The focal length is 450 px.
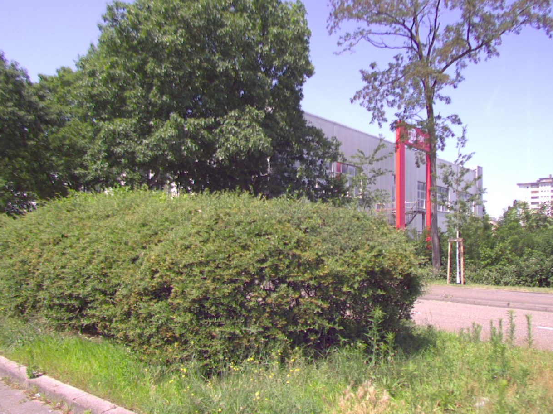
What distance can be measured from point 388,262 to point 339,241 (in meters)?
0.54

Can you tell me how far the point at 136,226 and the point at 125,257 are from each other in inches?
24.5

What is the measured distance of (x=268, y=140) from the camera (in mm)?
19179

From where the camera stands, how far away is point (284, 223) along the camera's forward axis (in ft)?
14.7

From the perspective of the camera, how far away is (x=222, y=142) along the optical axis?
20654mm

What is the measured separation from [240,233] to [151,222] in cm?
181

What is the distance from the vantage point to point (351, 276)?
13.5 feet

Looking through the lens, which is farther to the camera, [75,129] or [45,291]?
[75,129]

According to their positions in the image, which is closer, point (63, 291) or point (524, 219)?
point (63, 291)

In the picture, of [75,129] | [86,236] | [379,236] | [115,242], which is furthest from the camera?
[75,129]

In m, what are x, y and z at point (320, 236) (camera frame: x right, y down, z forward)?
(0.44, 0.29, 4.49)

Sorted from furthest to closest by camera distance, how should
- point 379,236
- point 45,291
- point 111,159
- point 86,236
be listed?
point 111,159 > point 45,291 > point 86,236 > point 379,236

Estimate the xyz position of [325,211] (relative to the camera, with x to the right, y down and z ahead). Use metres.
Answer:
(0.54, 0.05, 5.00)

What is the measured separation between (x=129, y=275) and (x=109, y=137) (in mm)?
20403

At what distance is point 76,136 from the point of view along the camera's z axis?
33.1 m

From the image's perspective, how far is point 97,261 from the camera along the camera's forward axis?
5.50 metres

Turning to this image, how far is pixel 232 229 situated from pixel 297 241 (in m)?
0.67

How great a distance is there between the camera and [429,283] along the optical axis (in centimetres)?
456

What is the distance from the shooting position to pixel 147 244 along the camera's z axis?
5396 mm

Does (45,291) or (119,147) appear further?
(119,147)

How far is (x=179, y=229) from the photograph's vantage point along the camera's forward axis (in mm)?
5001

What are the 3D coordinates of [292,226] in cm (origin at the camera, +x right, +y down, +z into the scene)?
(16, 19, 448)

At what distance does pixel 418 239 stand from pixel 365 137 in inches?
1624
